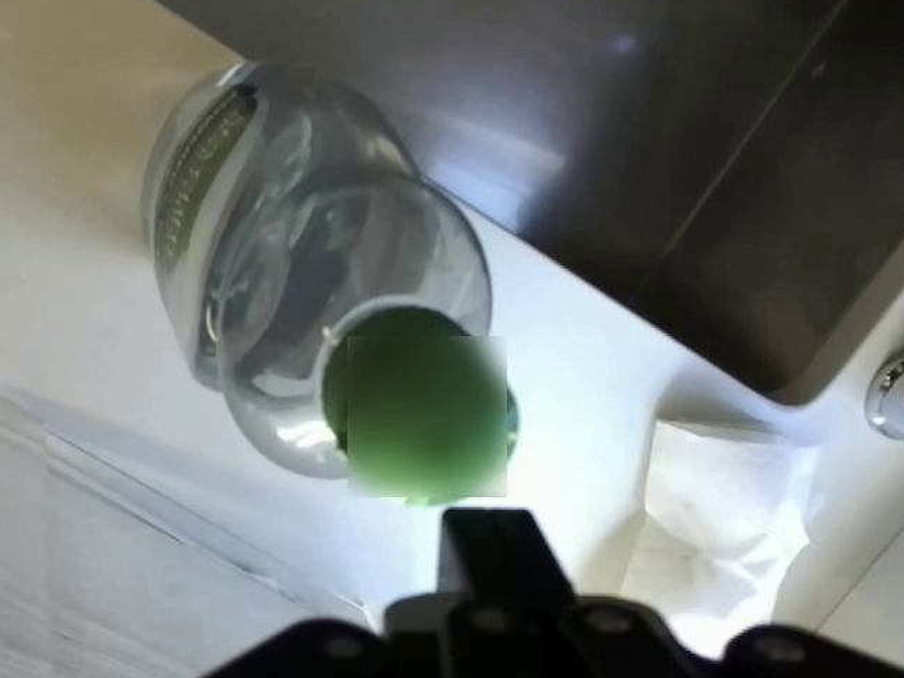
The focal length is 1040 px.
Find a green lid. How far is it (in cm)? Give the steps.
Location: (418, 406)
Edge pixels: (417, 307), (417, 499)
Size in the image = 499 - 307 = 192 px
True size: about 3.3 cm
Distance = focal length * true size / size in the image = 1040 * 3.3 / 192 = 17.9 cm
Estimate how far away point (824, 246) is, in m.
0.533
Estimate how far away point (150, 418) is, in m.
0.402
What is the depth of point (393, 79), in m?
0.530
